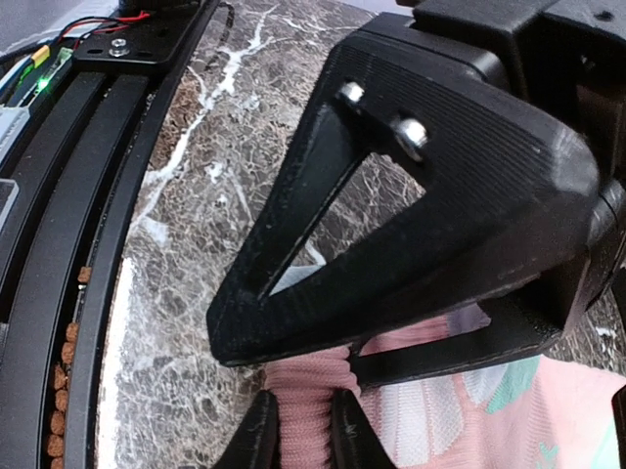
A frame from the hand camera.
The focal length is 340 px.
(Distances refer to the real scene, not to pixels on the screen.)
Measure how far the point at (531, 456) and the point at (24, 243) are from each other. 9.6 in
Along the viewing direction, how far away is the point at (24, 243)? 4.2 in
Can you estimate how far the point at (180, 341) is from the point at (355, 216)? 3.9 in
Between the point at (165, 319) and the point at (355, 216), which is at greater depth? the point at (355, 216)
